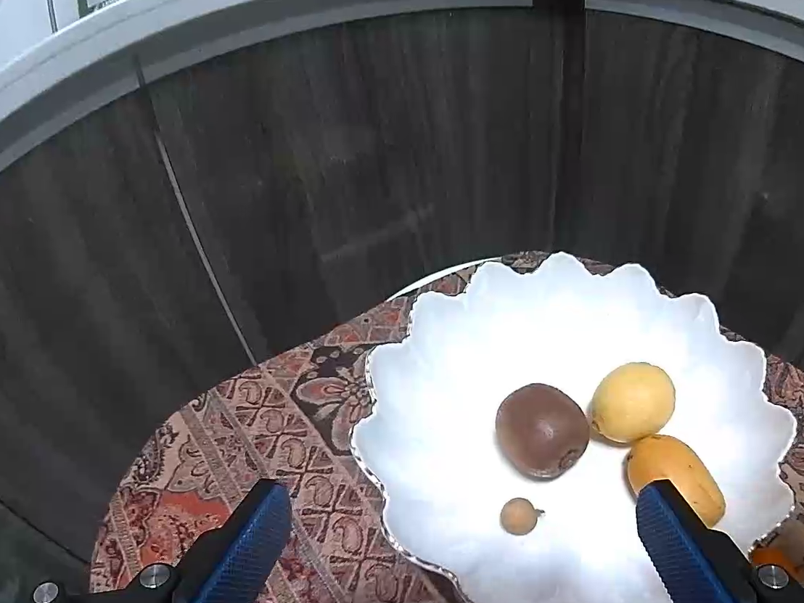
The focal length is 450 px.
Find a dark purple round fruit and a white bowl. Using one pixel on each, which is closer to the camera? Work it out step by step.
Dark purple round fruit: at (543, 431), depth ≈ 26.7 cm
White bowl: at (559, 323), depth ≈ 35.9 cm
Compare the depths: 26.7 < 35.9
Closer to the camera: dark purple round fruit
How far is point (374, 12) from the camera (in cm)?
30.2
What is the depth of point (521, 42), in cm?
40.5
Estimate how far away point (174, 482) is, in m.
0.297
